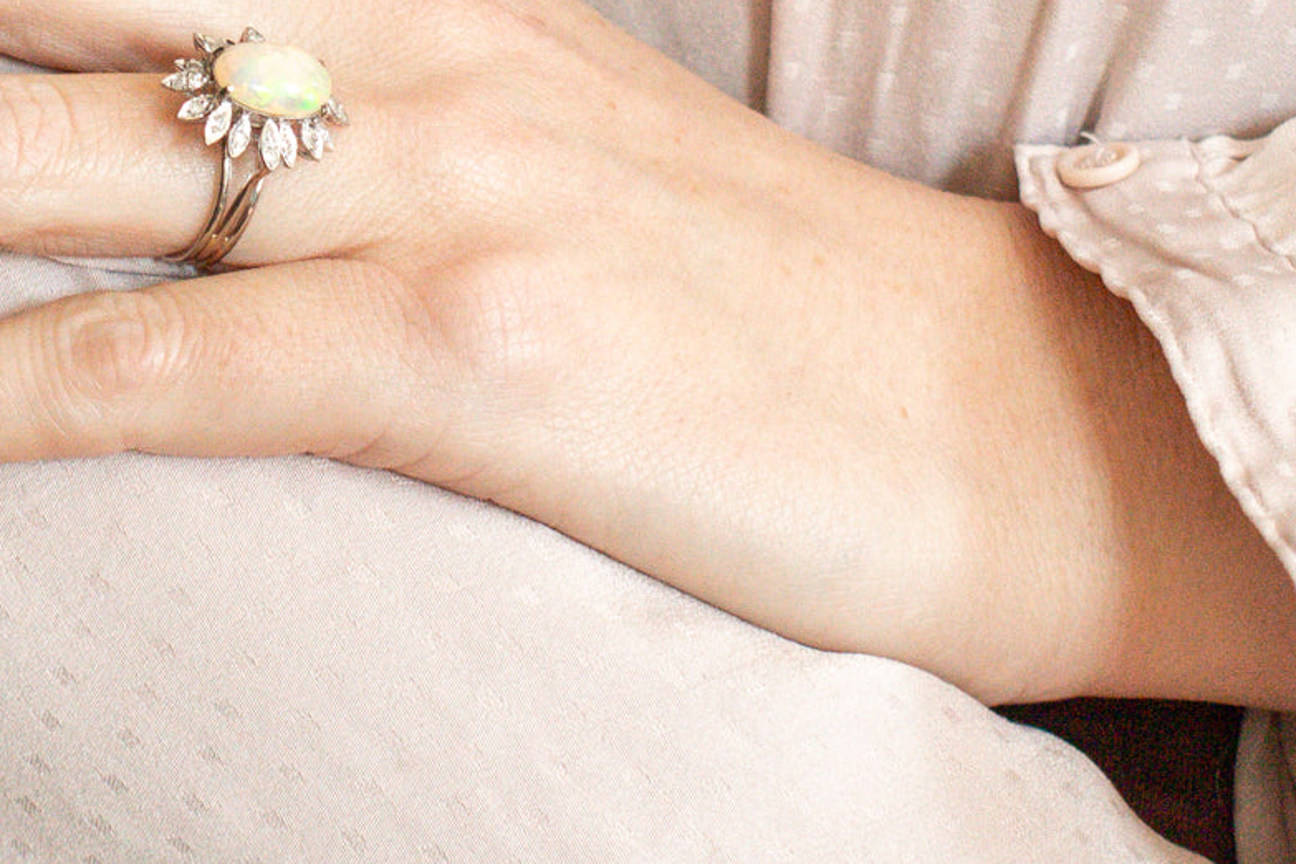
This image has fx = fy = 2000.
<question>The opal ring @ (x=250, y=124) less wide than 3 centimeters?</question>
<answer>yes</answer>
